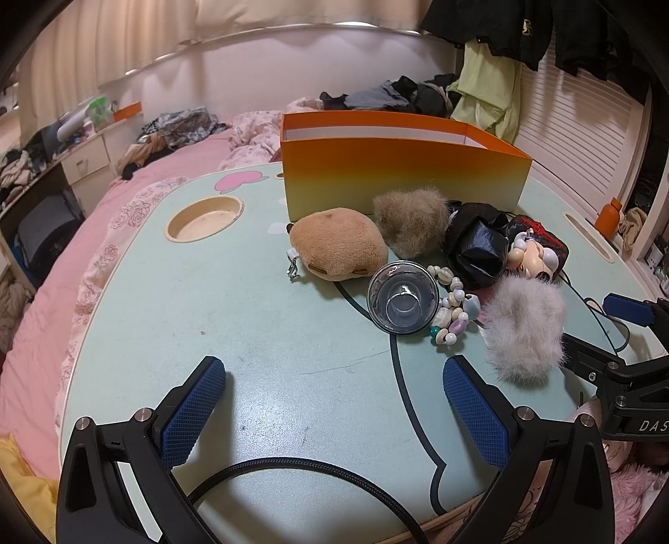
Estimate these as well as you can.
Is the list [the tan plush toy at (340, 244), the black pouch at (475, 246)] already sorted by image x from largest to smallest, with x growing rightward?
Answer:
No.
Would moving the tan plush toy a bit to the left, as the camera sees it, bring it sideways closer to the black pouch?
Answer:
No.
